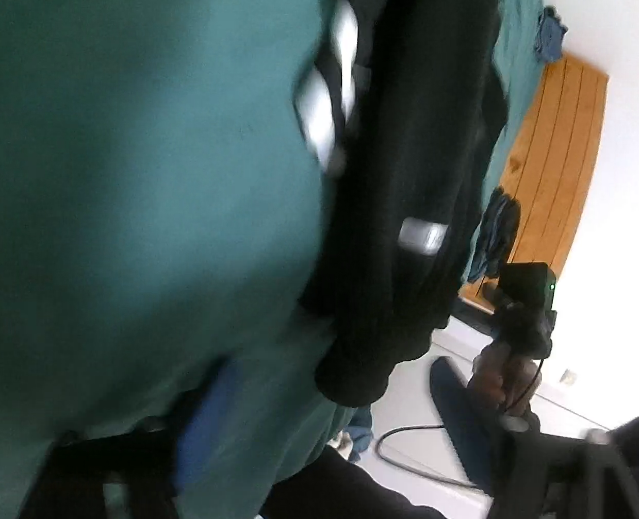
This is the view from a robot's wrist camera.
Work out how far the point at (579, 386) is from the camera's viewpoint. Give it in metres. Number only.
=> 1.151
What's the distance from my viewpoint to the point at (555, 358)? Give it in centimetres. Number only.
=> 125.7
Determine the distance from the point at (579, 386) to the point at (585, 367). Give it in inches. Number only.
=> 4.4
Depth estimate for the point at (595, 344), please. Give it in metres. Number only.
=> 1.118
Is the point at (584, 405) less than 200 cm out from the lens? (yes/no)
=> Yes
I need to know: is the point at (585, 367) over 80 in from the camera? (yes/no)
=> No
